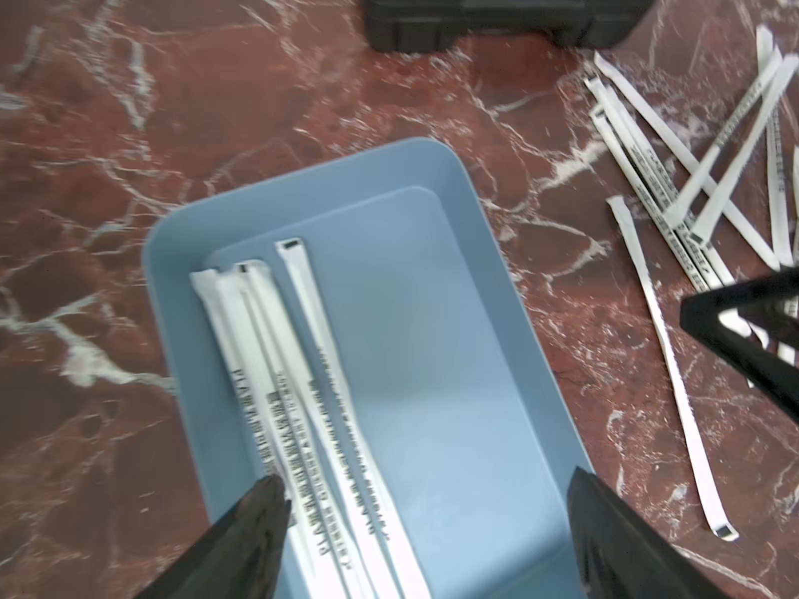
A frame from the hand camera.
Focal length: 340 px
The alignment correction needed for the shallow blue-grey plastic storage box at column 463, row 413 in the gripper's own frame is 2.3 centimetres right and 7.2 centimetres down.
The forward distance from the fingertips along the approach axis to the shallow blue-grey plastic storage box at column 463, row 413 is 9.9 centimetres.
